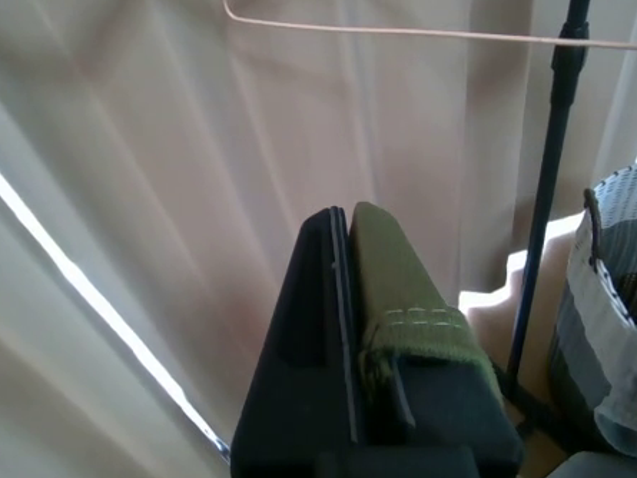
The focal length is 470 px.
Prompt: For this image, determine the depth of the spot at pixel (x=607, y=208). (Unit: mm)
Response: around 892 mm

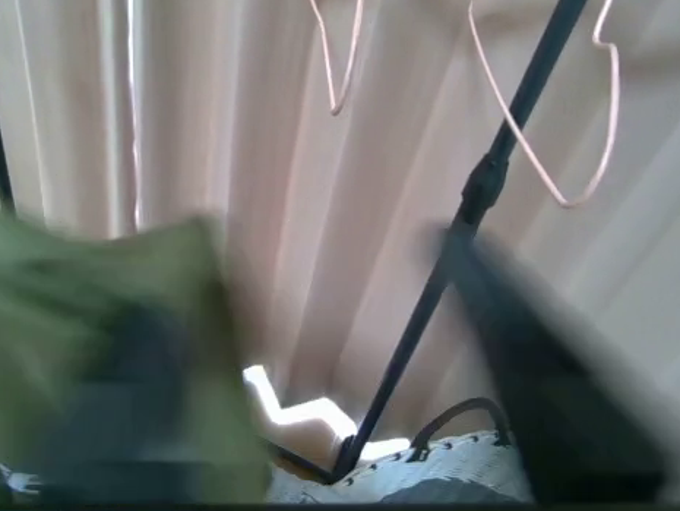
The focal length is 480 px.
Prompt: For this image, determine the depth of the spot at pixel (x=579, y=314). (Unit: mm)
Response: around 852 mm

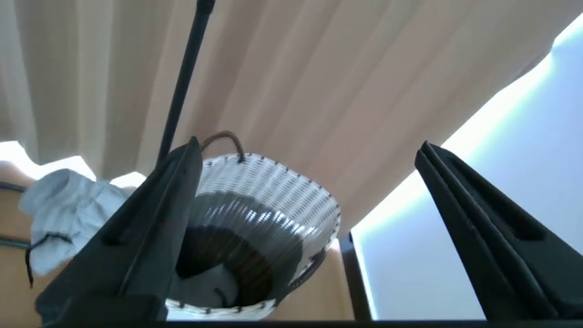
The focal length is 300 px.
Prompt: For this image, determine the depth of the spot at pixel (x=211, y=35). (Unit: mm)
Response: around 721 mm

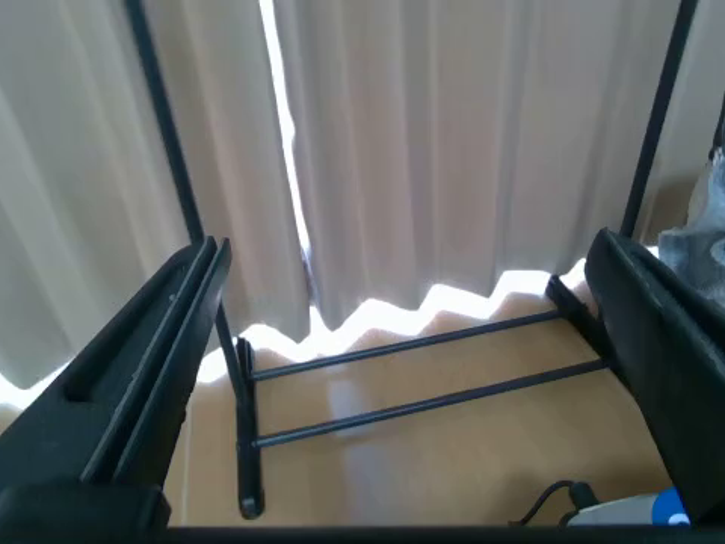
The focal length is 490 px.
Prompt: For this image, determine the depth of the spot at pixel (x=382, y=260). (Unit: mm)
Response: around 1066 mm

